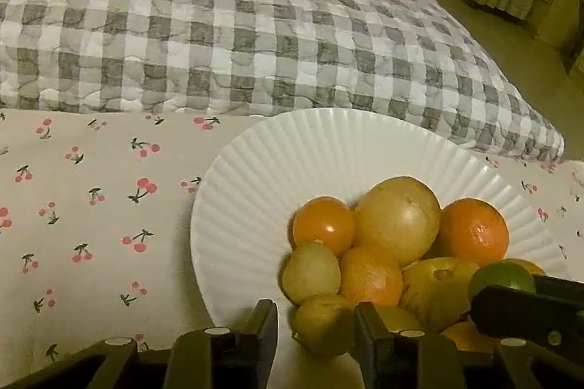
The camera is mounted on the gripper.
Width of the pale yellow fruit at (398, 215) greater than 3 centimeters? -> yes
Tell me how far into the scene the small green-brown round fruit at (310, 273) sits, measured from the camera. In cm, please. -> approximately 19.7 centimeters
